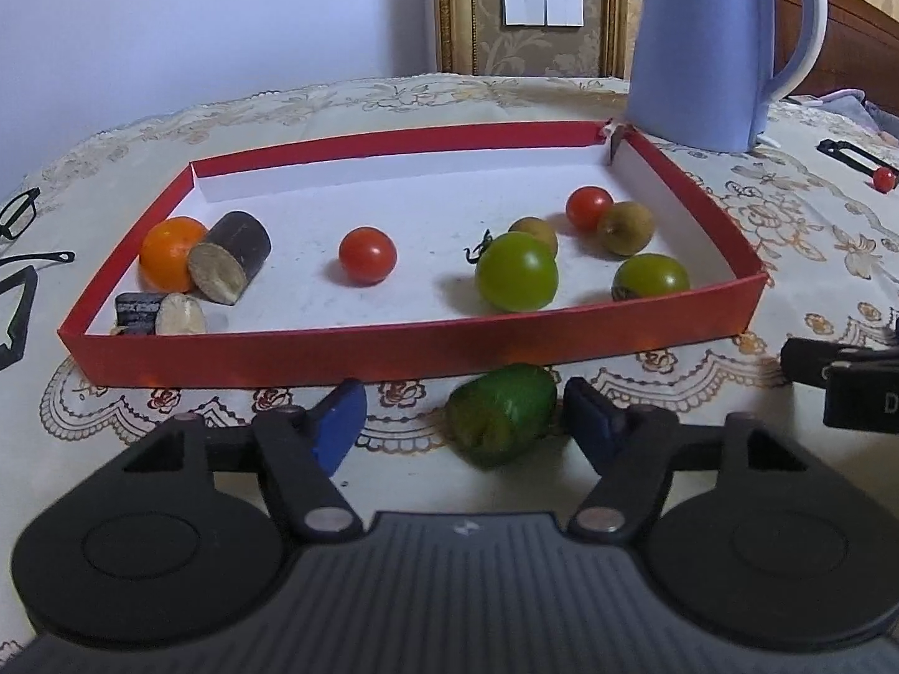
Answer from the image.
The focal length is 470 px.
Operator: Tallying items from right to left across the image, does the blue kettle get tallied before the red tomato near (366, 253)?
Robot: yes
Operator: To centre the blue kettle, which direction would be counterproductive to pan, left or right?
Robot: left
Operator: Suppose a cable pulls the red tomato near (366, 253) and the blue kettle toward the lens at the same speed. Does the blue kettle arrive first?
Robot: no
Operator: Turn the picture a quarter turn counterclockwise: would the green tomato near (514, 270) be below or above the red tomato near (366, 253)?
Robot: above
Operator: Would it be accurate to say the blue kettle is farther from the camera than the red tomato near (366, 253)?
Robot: yes
